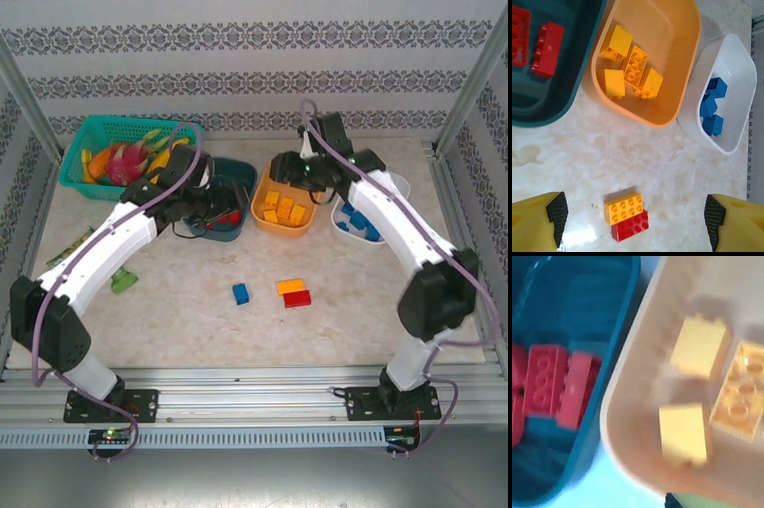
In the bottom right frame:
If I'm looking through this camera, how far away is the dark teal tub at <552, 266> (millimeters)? It's roughly 386 millimeters from the lens.
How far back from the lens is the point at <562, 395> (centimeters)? Somewhere near 34.0 centimeters.
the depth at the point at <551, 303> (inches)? Looks like 15.0 inches.
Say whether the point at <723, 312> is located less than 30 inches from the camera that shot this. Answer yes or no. yes
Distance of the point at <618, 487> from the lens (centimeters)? Around 33.4 centimeters.
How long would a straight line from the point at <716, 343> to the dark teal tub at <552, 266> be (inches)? approx 7.7 inches
